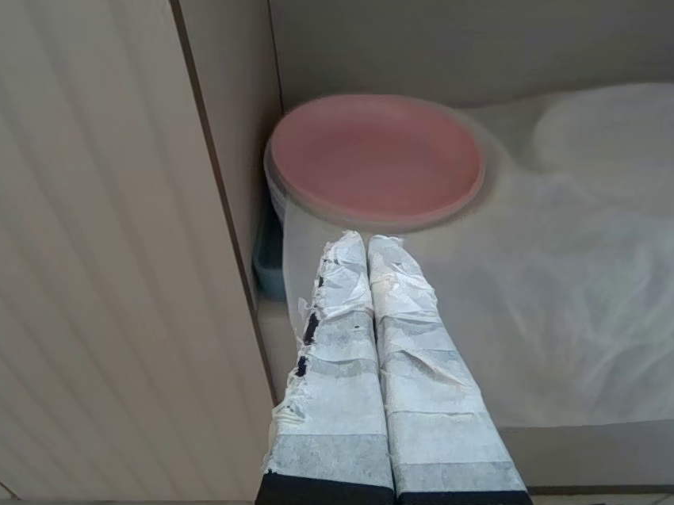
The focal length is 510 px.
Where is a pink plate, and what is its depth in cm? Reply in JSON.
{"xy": [376, 156], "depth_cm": 49.7}
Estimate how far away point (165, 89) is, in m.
0.292
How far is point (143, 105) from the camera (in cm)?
29.9
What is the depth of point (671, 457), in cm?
61.3
